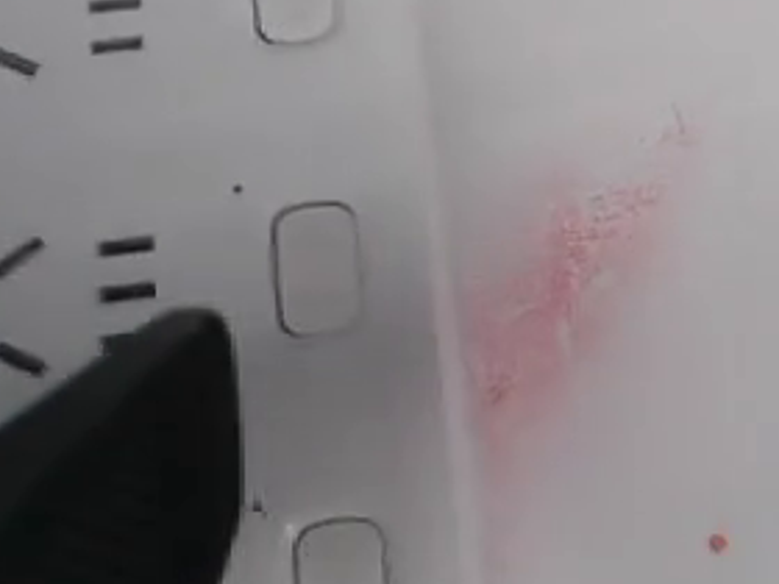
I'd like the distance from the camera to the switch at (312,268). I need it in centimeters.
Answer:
~18.8 cm
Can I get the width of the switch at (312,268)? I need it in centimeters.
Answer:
~1.2 cm
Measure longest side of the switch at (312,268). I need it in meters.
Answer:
~0.018 m
